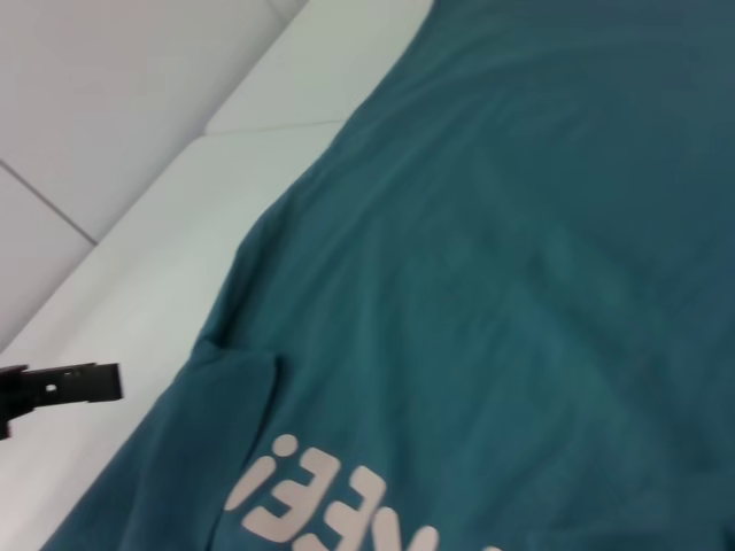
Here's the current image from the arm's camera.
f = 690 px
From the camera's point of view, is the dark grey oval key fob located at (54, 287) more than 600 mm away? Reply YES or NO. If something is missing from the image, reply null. null
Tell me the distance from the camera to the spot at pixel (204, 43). It's about 888 mm away.
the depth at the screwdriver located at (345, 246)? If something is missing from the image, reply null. null
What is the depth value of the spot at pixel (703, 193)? Its depth is about 340 mm.
